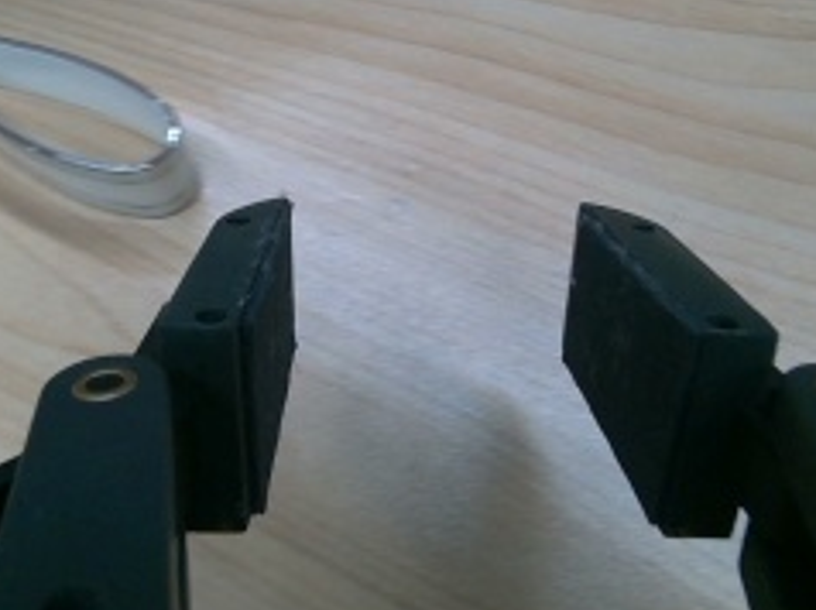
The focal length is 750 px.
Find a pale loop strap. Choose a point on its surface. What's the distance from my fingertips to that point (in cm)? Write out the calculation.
Where the fingertips would meet: pixel (431, 279), depth: about 11.2 cm
Pale loop strap: pixel (145, 190), depth: about 13.3 cm
Forward = object depth - fingertip depth = 13.3 - 11.2 = 2.1 cm
Right of the fingertips: about -4.9 cm
Down from the fingertips: about -1.5 cm
Total distance = sqrt(forward^2 + right^2 + down^2) = sqrt(2.1^2 + (-4.9)^2 + (-1.5)^2) = 5.5 cm
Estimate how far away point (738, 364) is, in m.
0.070
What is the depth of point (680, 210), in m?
0.144
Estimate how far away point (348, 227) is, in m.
0.140
